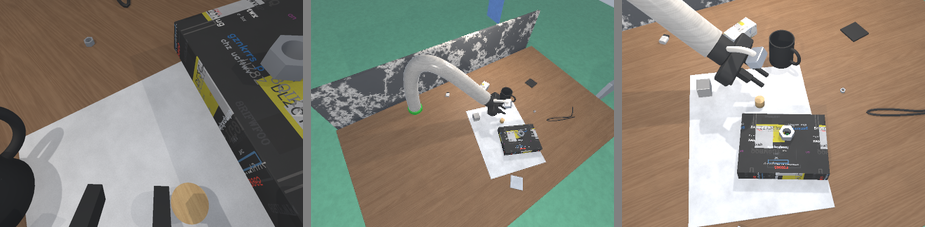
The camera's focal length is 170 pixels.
please estimate depth for the box at x=251, y=95
Report lengths in inches. approximately 5.3 inches
Determine whether the spot at pixel x=256, y=172 is located at a distance greater than 2 inches from the camera. Answer yes or no. yes
From the camera, how far is the cylinder at x=189, y=203, in inches? approximately 4.7 inches
